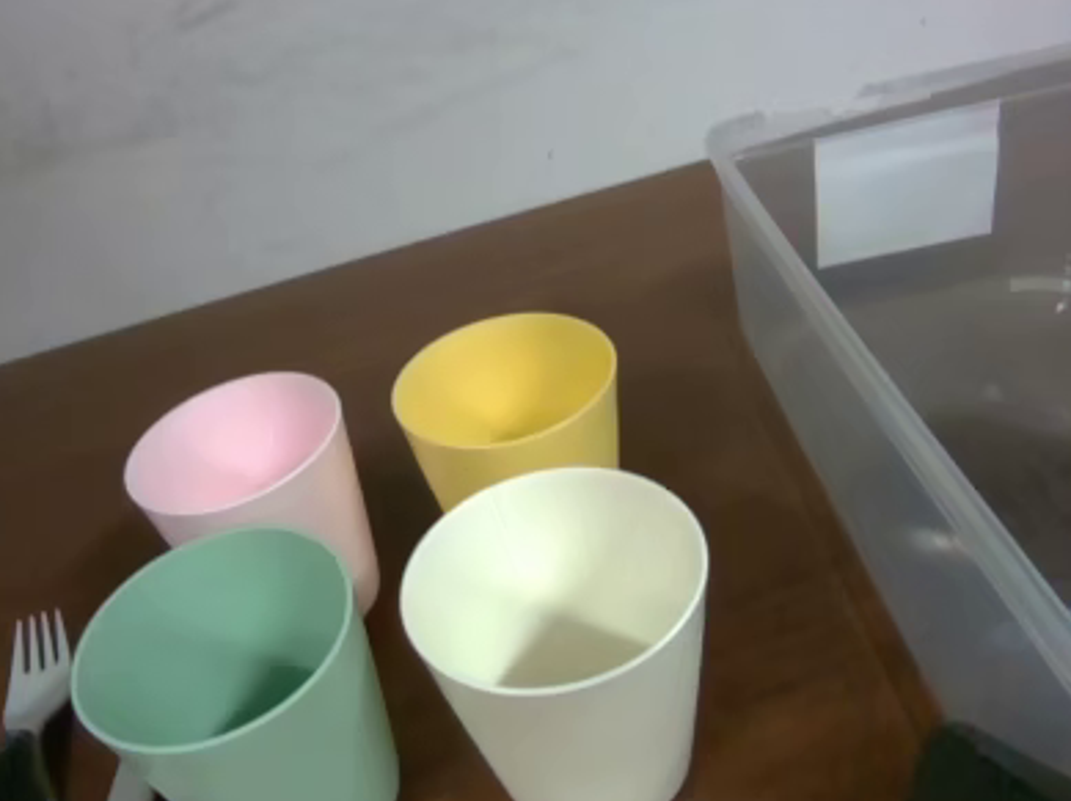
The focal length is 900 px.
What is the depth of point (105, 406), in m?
0.53
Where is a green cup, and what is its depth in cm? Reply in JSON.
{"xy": [224, 664], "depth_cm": 28.4}
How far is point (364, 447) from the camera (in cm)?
43.5
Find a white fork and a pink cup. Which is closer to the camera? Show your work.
White fork: pixel (39, 639), depth ~ 37.6 cm
Pink cup: pixel (243, 461), depth ~ 34.1 cm
Comparison: 34.1 < 37.6
Closer to the camera: pink cup
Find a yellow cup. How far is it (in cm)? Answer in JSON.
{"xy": [505, 392], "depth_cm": 33.7}
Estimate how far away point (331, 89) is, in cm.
54.4
